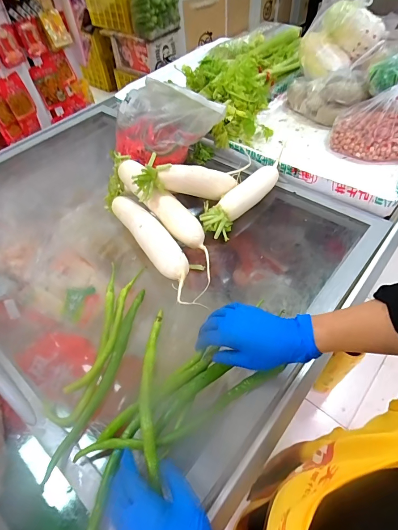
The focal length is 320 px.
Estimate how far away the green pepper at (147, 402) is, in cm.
44.9
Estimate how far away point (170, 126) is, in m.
0.689
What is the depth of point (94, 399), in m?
0.472
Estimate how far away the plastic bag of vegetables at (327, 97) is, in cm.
89.4
